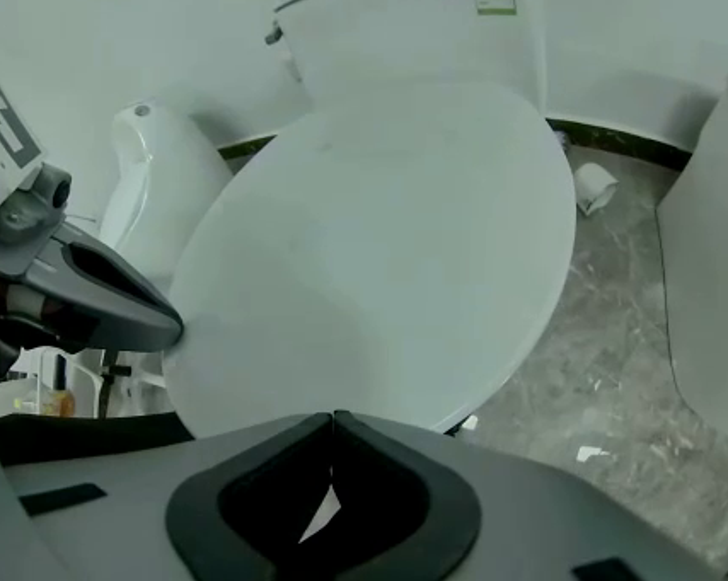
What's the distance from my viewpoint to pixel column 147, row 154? About 60.5 cm from the camera.
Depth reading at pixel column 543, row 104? Pixel column 543, row 104 sits about 28.2 cm away.
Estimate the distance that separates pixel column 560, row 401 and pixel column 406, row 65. ~74.8 cm
